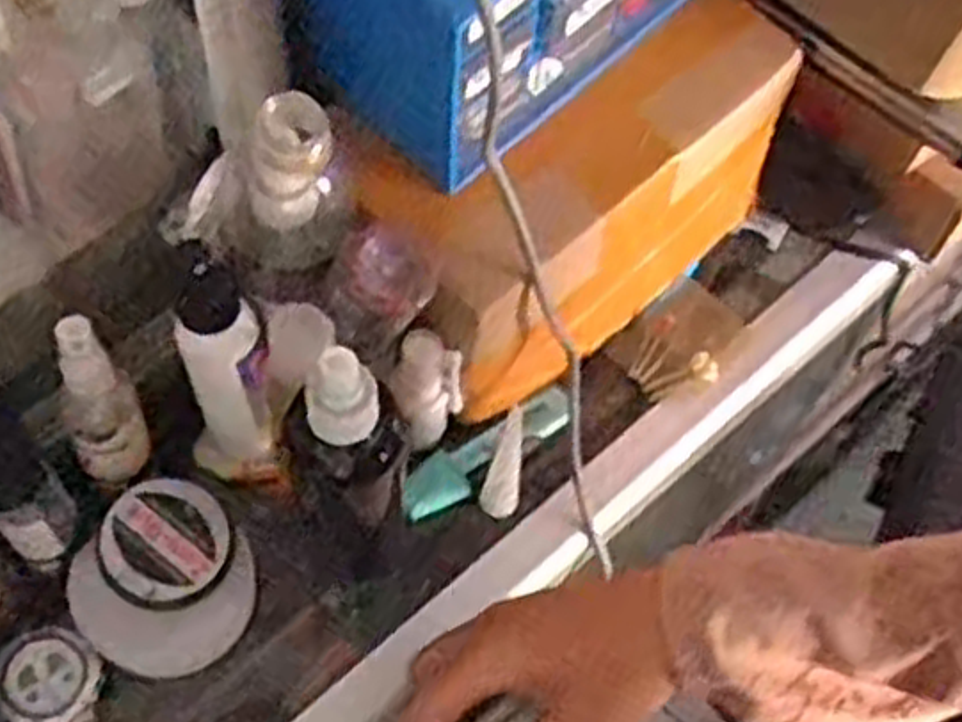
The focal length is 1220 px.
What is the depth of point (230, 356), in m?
0.542
